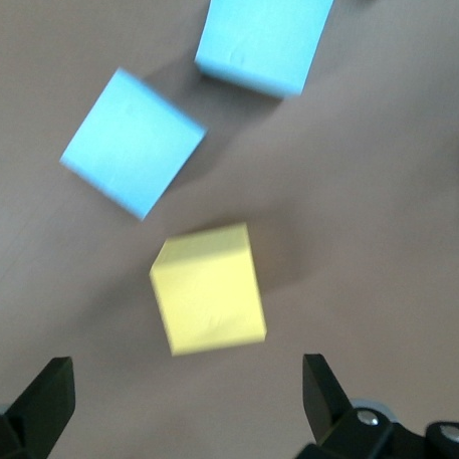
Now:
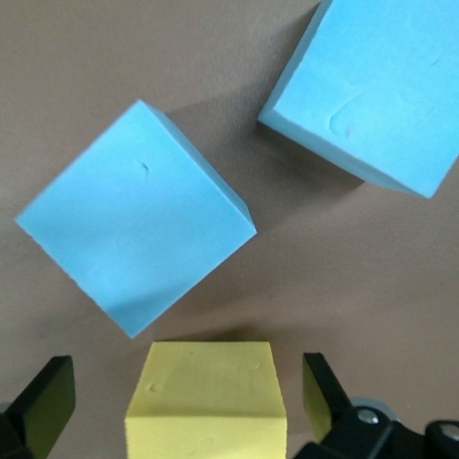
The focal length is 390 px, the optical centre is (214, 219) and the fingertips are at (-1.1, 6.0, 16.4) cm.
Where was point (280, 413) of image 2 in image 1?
[246, 247]
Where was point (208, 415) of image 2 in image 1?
[201, 257]
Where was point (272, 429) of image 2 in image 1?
[242, 257]
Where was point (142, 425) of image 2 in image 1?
[163, 272]
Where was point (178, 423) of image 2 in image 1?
[184, 265]
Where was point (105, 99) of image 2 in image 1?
[100, 77]
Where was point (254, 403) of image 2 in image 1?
[230, 245]
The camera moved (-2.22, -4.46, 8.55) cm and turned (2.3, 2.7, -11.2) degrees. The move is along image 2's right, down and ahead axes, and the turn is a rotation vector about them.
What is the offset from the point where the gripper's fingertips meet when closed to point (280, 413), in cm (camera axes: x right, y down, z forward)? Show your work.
Match in image 1: (246, 247)
Lens distortion: small
With the camera's turn undone = (246, 247) rotated by (-2.3, -2.7, 11.2) degrees = (220, 267)
Disparity in y = 267 - 413 = -146 px
Pixels from centre = 267 - 219 = 48 px
Depth = (focal length × move down - pixels from centre × move ahead) / disparity = (390 × (-4.46) - 48 × 8.55) / (-146) = (-1739.4 - 410.4) / (-146) = -2149.8 / (-146) = 14.7 cm
Right of the camera = (x - centre x) × depth / focal length = (280 - 214) × 14.7 / 390 = 2.5 cm
Down from the camera = (y - centre y) × depth / focal length = (413 - 219) × 14.7 / 390 = 7.3 cm
Offset = (right, down, depth) - fingertips = (2.5, 7.3, 14.7) - (-1.1, 6.0, 16.4) = (3.6, 1.3, -1.7) cm
Would closing now pinch that exact spot? maybe
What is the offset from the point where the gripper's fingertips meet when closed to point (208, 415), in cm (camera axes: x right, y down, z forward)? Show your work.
Match in image 1: (201, 257)
Lens distortion: small
With the camera's turn undone = (201, 257) rotated by (-2.3, -2.7, 11.2) degrees = (174, 268)
Disparity in y = 268 - 415 = -147 px
Pixels from centre = 268 - 219 = 49 px
Depth = (focal length × move down - pixels from centre × move ahead) / disparity = (390 × (-4.46) - 49 × 8.55) / (-147) = (-1739.4 - 418.95) / (-147) = -2158.35 / (-147) = 14.7 cm
Right of the camera = (x - centre x) × depth / focal length = (208 - 214) × 14.7 / 390 = -0.2 cm
Down from the camera = (y - centre y) × depth / focal length = (415 - 219) × 14.7 / 390 = 7.4 cm
Offset = (right, down, depth) - fingertips = (-0.2, 7.4, 14.7) - (-1.1, 6.0, 16.4) = (0.9, 1.4, -1.7) cm
Would closing now pinch that exact spot? maybe
